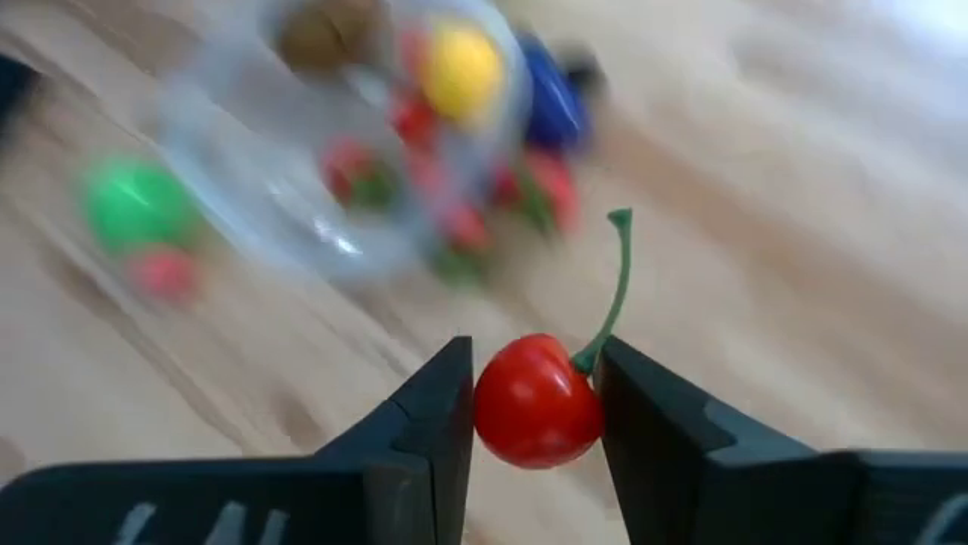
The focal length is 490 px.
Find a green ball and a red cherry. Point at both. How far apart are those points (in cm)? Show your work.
Green ball: at (139, 205), depth ≈ 25.7 cm
Red cherry: at (536, 400), depth ≈ 9.2 cm
Offset in the image plane ≈ 20.4 cm
Depth offset = 25.7 − 9.2 = 16.5 cm
Straight-line distance = √(offset in the image plane² + depth offset²) = √(20.4² + 16.5²) = 26.2 cm
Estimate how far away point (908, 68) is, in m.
0.244
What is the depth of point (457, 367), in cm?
8.8
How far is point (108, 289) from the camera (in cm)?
29.6
